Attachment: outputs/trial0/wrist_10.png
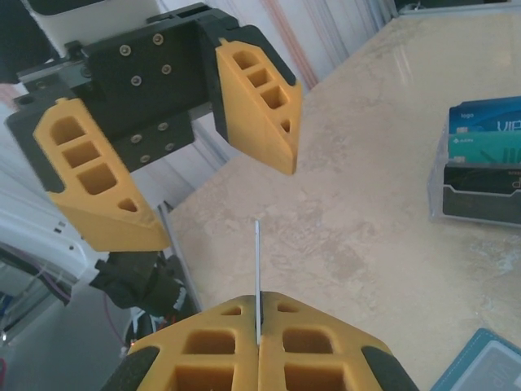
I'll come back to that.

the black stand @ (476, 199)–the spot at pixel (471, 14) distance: 0.47 m.
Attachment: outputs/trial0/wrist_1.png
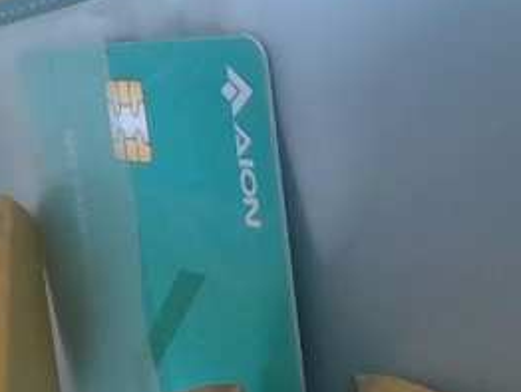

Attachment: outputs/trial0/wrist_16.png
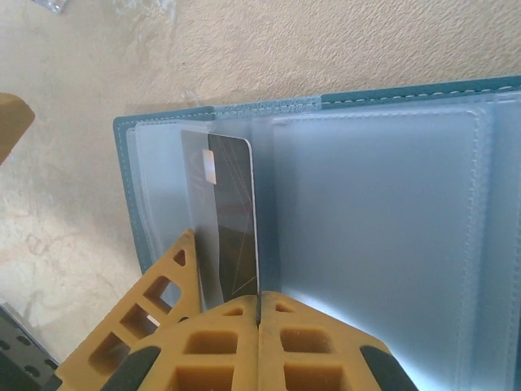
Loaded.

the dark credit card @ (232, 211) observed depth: 0.10 m.
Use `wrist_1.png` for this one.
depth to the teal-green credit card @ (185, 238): 0.10 m.
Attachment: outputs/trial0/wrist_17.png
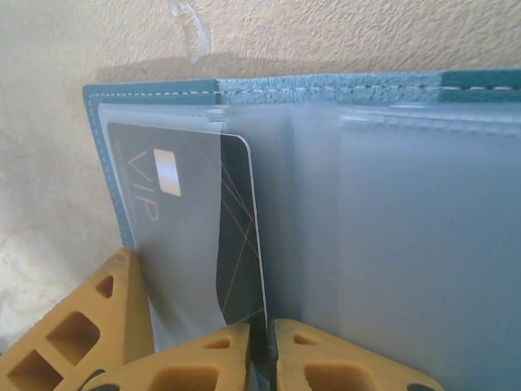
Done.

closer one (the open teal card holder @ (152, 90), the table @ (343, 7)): The table.
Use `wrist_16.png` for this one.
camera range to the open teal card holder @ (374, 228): 0.09 m.
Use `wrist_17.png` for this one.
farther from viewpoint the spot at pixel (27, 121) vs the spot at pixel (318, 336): The spot at pixel (27, 121).
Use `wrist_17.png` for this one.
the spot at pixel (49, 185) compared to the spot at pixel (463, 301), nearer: The spot at pixel (463, 301).
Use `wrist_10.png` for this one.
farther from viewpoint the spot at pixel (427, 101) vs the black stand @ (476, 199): The spot at pixel (427, 101).
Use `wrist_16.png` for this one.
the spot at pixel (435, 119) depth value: 0.07 m.
